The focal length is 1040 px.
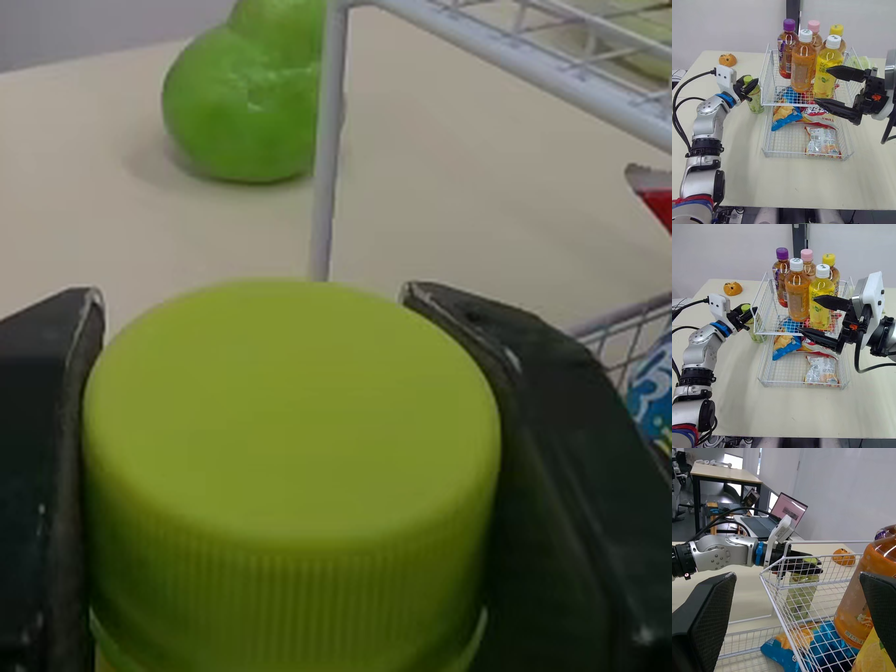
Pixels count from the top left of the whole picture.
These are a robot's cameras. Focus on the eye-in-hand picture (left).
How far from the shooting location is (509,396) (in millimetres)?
80

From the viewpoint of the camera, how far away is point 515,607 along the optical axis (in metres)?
0.076

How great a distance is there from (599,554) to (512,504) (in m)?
0.011

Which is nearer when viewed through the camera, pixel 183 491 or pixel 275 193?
pixel 183 491

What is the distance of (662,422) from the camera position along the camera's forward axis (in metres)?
0.197

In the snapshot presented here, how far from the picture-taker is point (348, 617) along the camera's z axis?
0.228 feet

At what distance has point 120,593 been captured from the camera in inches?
2.85

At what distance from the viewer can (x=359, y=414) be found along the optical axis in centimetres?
7.5

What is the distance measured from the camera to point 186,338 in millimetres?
80

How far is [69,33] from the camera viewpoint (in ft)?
2.173

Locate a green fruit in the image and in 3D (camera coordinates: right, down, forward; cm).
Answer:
[257, 88], at (-3.0, -9.8, 40.2)

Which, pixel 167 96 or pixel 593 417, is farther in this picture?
pixel 167 96

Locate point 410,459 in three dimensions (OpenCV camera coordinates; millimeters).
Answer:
(5, 8, 72)

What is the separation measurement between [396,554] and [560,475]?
0.040 ft

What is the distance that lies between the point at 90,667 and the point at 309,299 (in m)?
0.033

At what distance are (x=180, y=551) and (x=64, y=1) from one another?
0.647m

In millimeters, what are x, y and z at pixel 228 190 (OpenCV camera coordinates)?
(-45, -60, 427)
